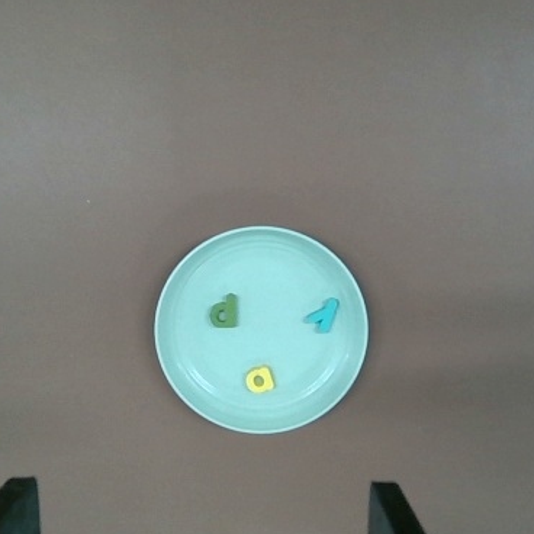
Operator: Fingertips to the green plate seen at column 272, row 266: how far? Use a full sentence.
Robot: Right now, the green plate is 38.0 cm from the gripper tips.
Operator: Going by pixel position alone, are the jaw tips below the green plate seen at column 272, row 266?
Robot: Yes.
